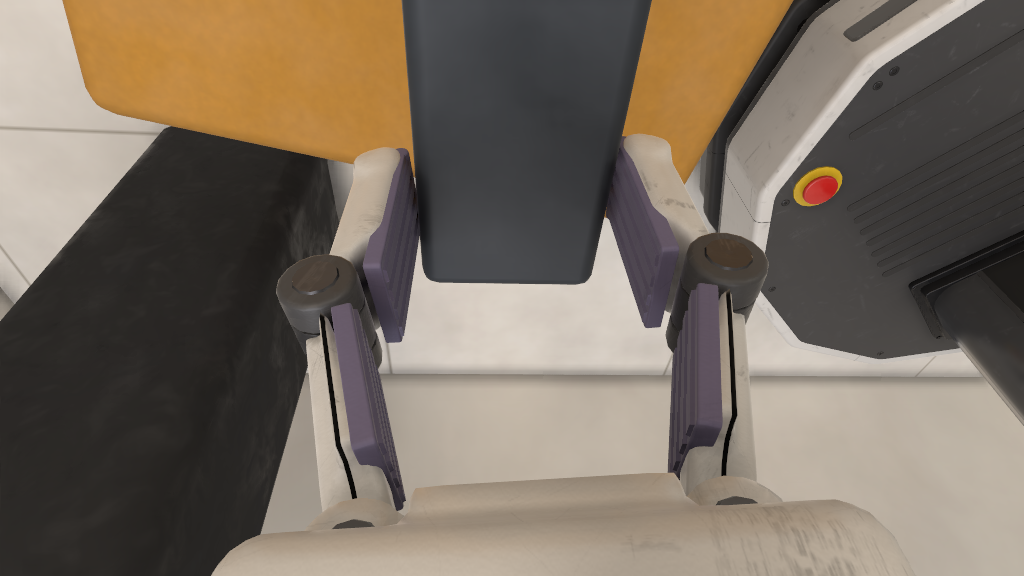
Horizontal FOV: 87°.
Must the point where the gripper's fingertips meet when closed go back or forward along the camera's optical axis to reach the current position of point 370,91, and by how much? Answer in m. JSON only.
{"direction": "forward", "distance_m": 0.163}

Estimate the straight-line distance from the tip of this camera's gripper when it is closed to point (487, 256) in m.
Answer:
0.019

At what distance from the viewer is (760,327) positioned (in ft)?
3.630

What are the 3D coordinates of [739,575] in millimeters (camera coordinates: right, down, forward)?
(21, 27, 51)

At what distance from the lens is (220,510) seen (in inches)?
17.82

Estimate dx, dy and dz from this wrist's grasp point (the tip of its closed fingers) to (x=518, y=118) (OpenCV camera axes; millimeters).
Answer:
(1, -19, -14)

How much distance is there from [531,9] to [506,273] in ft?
0.229

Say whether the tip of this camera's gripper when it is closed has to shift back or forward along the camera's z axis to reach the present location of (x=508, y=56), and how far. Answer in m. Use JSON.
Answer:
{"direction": "back", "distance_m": 0.024}

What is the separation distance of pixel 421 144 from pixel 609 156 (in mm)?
44

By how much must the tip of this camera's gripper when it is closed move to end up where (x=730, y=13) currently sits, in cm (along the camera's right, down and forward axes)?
(11.1, -12.2, 14.3)

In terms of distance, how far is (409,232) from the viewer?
132mm

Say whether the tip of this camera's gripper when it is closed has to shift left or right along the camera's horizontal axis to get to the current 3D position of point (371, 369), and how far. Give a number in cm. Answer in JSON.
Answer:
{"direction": "left", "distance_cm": 2.6}

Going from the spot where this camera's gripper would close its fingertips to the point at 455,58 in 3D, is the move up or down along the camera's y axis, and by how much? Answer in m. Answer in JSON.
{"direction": "up", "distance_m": 0.028}

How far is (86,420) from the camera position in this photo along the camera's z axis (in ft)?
1.337

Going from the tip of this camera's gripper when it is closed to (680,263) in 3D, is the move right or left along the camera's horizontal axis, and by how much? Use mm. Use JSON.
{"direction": "right", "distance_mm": 35}

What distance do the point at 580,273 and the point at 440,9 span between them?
0.078m

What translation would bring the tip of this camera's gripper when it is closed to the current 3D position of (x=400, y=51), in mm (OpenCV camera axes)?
(-59, -105, 149)

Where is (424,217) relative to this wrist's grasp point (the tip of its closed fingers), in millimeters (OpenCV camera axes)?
(-23, 1, 5)

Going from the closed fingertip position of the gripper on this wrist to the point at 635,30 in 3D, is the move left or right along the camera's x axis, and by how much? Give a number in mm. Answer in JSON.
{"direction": "right", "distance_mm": 24}

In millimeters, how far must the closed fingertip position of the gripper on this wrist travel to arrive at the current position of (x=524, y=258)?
19
